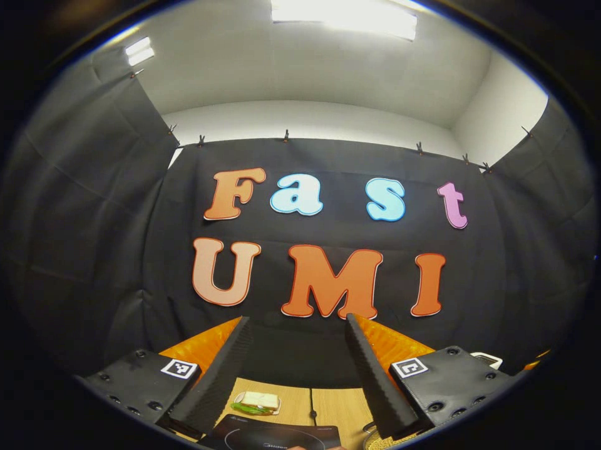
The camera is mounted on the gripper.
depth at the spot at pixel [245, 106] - 2018 mm
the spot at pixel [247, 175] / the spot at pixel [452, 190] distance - 996 mm
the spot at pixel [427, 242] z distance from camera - 687 mm
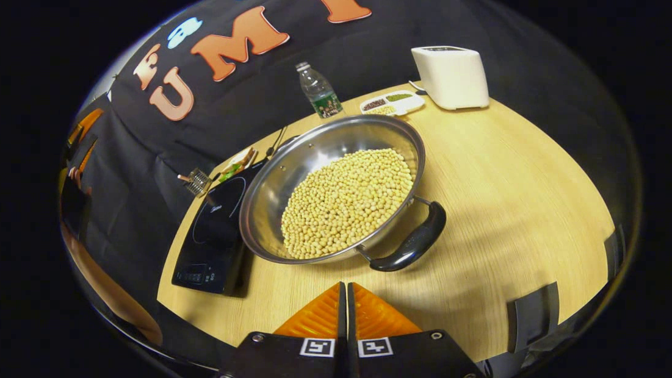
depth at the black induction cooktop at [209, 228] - 359 mm
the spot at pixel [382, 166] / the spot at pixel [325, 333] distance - 246 mm
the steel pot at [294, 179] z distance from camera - 341 mm
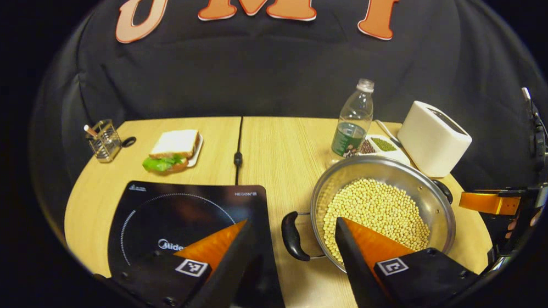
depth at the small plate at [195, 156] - 376 mm
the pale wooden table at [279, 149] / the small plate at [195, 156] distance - 199 mm
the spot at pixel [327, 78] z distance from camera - 501 mm
